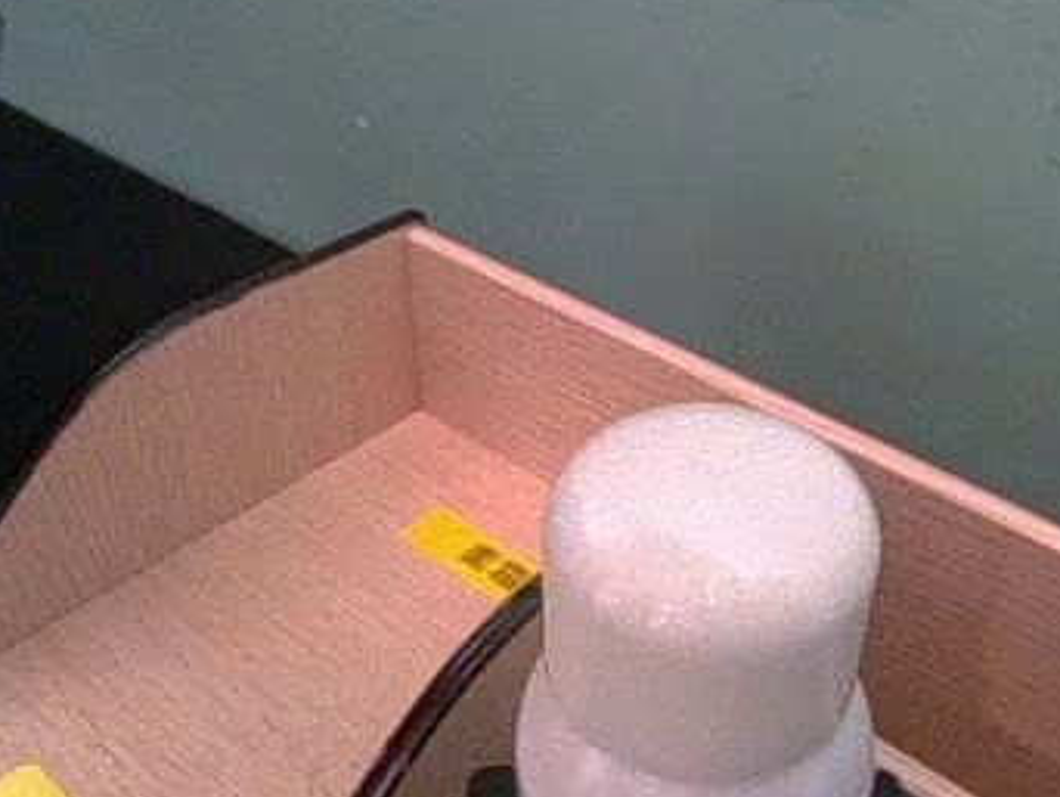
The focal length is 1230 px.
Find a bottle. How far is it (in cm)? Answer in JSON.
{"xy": [692, 717], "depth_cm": 11.5}
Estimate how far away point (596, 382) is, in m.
0.273
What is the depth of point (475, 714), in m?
0.201
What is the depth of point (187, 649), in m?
0.257
